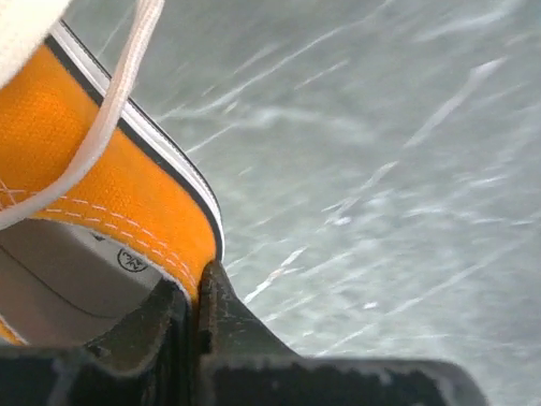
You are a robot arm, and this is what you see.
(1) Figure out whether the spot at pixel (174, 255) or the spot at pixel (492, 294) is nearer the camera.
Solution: the spot at pixel (174, 255)
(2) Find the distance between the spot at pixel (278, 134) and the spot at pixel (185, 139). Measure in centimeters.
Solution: 7 cm
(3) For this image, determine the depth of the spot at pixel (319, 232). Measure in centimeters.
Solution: 39 cm
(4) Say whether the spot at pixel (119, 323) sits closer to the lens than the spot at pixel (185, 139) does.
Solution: yes
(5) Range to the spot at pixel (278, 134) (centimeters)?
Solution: 33 cm
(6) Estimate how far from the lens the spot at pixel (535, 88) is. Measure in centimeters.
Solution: 42 cm
